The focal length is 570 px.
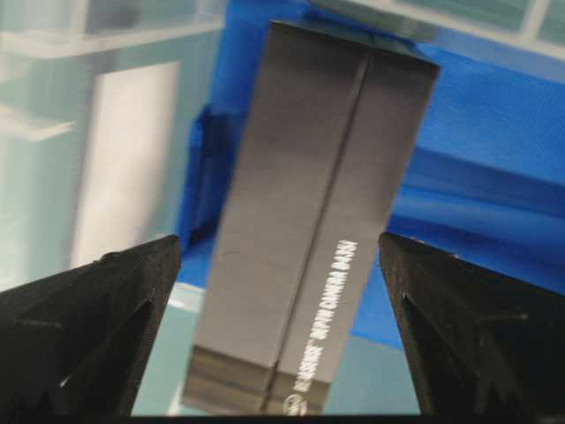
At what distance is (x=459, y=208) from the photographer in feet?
0.875

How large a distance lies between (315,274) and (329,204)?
0.98 inches

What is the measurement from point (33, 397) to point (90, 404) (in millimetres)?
39

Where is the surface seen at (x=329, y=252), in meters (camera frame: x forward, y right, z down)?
(0.185, 0.016, 0.010)

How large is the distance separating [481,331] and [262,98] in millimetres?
103

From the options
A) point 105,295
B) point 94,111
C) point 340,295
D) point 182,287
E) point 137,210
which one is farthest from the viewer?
point 182,287

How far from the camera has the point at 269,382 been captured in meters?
0.206

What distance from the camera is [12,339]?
83 millimetres

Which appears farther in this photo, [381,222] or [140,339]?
[381,222]

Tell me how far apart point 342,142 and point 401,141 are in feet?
0.057

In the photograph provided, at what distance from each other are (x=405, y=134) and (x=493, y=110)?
99 millimetres

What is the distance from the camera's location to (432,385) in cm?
11.8

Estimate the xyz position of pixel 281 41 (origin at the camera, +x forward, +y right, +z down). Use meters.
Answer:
(0.163, 0.001, -0.051)

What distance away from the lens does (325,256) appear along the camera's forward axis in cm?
18.6

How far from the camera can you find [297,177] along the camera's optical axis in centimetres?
17.7

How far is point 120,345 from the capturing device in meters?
0.126

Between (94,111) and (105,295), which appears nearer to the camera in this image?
(105,295)

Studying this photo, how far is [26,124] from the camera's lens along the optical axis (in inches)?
5.43

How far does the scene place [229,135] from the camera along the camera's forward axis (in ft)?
0.856

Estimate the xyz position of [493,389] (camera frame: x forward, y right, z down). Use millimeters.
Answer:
(87, 32, 25)

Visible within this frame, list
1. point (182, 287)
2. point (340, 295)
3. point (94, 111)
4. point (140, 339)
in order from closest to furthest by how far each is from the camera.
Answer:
point (140, 339) → point (94, 111) → point (340, 295) → point (182, 287)
